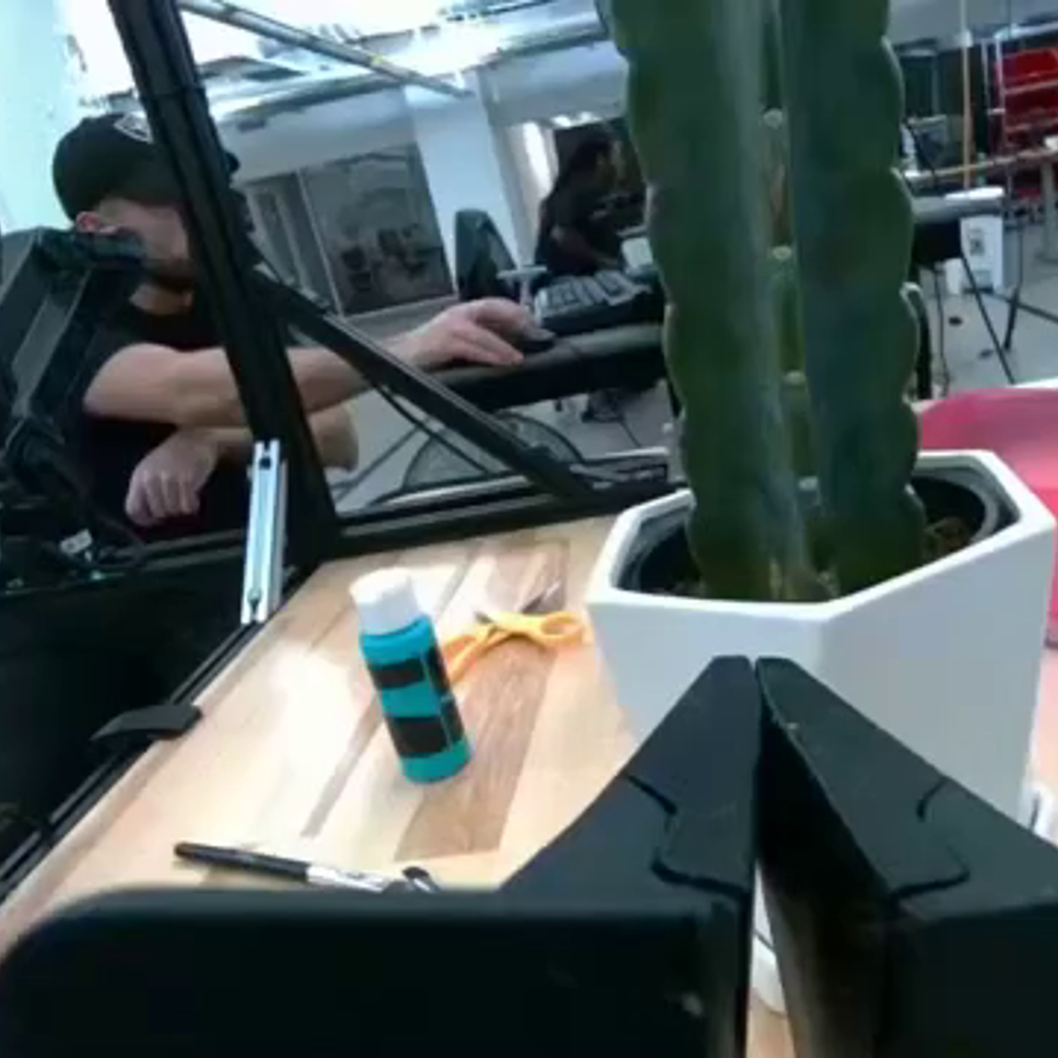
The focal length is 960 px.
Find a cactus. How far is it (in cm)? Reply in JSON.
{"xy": [765, 74], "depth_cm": 22.7}
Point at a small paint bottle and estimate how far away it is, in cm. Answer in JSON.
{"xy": [401, 645], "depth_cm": 43.4}
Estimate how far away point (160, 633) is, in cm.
84.0
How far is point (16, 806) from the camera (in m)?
0.463
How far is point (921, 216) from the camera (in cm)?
127.0
